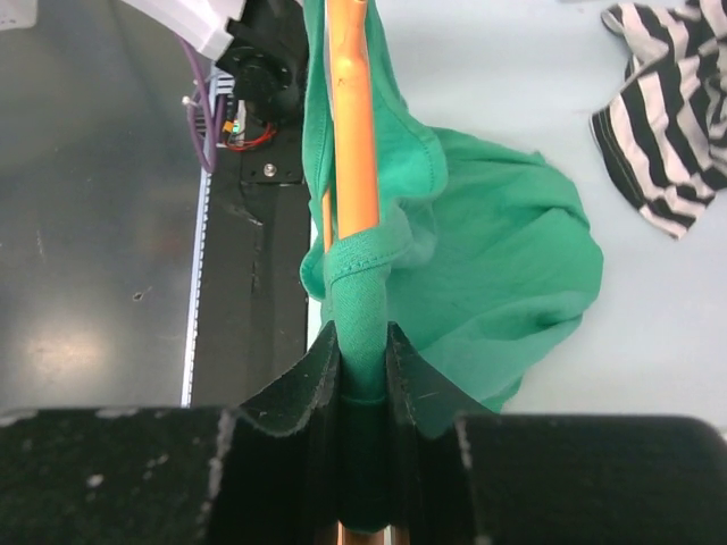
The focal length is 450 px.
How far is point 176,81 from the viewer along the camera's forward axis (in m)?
0.542

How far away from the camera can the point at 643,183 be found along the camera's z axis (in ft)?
1.568

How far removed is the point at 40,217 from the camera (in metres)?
0.511

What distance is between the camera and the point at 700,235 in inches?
18.66

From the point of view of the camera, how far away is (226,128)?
520 mm

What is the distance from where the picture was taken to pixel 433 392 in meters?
0.085

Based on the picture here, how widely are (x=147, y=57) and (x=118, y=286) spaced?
29.3 centimetres

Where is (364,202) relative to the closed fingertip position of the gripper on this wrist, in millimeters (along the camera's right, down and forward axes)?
(0, -37, -28)

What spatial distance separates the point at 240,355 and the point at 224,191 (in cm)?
18.7

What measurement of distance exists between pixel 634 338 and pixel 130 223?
22.19 inches

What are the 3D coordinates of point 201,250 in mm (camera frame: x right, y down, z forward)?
(-186, -28, 494)

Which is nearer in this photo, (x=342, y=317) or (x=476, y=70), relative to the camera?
(x=342, y=317)

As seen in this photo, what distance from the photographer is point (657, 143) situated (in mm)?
478

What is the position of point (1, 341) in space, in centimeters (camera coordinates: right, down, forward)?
(-40.2, 7.3, 48.1)

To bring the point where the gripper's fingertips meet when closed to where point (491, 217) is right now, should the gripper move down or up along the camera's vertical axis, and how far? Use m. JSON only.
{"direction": "up", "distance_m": 0.075}

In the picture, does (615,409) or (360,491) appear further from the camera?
(615,409)

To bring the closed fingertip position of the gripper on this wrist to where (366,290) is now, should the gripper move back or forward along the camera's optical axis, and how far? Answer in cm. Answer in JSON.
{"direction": "back", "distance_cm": 3.3}

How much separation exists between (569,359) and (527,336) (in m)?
0.079

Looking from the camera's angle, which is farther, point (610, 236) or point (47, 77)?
point (47, 77)

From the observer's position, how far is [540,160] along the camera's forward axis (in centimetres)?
46.9

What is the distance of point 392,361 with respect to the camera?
10.4 cm

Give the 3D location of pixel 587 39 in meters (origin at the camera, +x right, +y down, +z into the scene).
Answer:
(0.265, -0.285, 0.531)

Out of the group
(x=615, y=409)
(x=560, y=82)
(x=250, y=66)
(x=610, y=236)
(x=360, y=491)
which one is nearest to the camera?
(x=360, y=491)

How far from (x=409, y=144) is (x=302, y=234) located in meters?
0.318

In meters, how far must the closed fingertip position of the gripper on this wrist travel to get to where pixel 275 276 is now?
0.349

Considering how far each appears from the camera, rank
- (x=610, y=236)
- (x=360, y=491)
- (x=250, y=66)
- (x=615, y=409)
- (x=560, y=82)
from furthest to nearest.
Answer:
(x=560, y=82)
(x=610, y=236)
(x=615, y=409)
(x=250, y=66)
(x=360, y=491)

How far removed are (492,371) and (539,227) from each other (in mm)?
150
